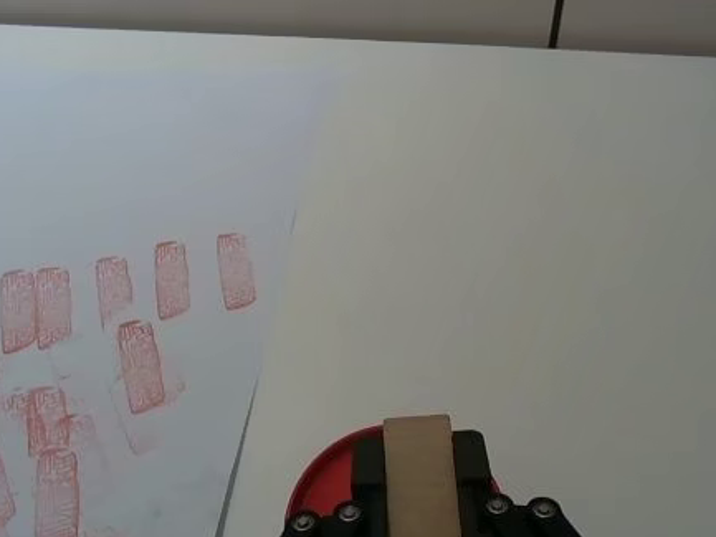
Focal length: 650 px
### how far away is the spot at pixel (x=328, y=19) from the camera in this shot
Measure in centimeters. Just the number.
38.6

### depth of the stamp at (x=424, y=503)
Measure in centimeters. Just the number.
15.1

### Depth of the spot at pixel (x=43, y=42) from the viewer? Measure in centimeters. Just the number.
39.1

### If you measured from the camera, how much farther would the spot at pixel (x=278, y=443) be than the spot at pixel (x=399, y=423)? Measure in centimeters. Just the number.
4.9

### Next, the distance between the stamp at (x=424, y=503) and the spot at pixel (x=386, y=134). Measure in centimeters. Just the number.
21.3

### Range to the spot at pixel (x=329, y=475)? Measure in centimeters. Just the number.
20.1

